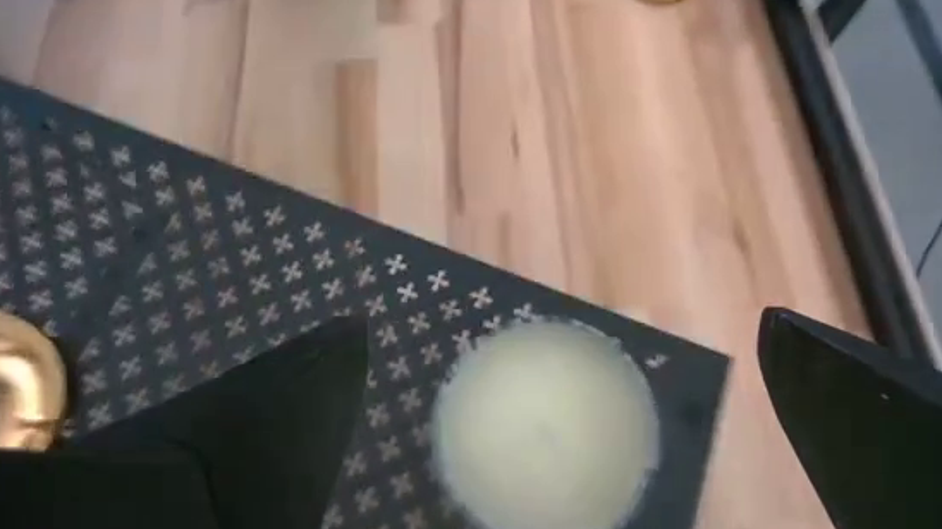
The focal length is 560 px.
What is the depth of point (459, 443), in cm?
14.2
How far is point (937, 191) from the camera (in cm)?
136.5
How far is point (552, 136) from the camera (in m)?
0.378
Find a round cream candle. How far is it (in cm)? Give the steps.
Pixel: (547, 425)
Opposite edges: (432, 429), (659, 429)
Size in pixels = 659 - 432 = 227 px
Real size ~ 6.0 cm
Distance from the camera = focal length * real size / size in pixels = 560 * 6.0 / 227 = 14.8 cm
